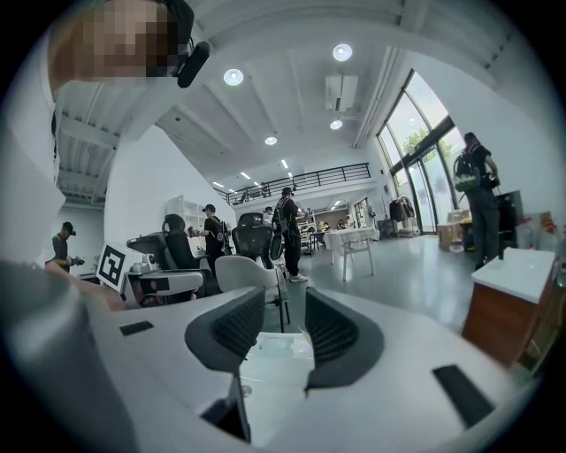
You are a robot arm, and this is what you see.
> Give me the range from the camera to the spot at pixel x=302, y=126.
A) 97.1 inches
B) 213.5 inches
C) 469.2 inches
B
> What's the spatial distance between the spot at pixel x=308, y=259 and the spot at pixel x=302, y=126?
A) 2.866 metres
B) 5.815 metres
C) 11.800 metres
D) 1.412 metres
B
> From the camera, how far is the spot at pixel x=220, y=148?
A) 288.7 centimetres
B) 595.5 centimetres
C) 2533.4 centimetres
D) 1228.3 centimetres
B
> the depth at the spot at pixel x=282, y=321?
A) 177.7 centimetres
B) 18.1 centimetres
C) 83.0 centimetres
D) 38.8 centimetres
C
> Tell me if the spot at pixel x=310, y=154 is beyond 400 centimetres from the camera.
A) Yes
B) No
A
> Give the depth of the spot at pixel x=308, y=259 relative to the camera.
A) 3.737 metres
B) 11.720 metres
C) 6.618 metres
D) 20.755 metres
A
